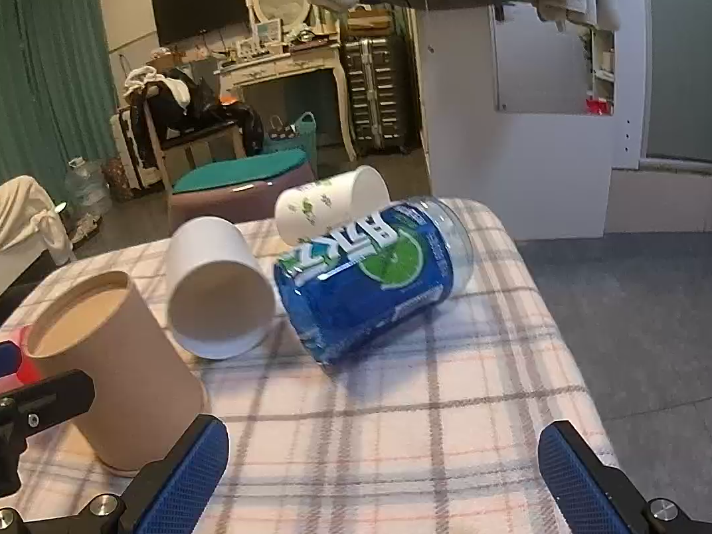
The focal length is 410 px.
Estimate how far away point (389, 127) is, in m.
2.194
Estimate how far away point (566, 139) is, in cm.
110.1
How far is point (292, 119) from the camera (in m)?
2.327
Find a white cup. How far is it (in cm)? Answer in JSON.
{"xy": [309, 209], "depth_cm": 31.8}
